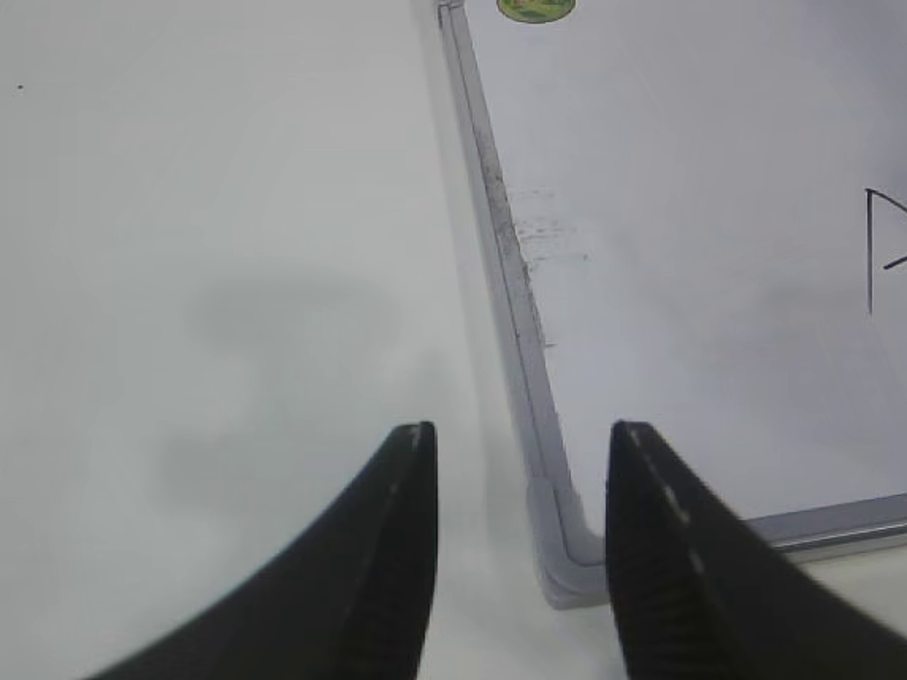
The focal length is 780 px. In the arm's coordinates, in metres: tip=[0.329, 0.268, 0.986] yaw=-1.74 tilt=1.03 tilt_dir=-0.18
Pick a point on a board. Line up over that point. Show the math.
Board: pixel (508, 252)
Going straight down, the gripper lands: below the picture
Error right in the picture ≈ 0.001 m
Error up in the picture ≈ 0.207 m
Picture right, in the arm's axes = (cos(yaw), sin(yaw)) = (cos(-1.74), sin(-1.74)) = (-0.168, -0.986)
Picture up, in the arm's axes = (-sin(yaw), cos(yaw)) = (0.986, -0.168)
Move = error right × picture right + error up × picture up = 0.001 × (-0.168, -0.986) + 0.207 × (0.986, -0.168) = (0.204, -0.036) m
Goal = tip + move = (0.329, 0.268) + (0.204, -0.036) = (0.533, 0.232) m
Length of the move = √(0.204² + (-0.036)²) = 0.207 m
Lined up already (within 0.02 m)? 0.207 ≥ 0.02, so no
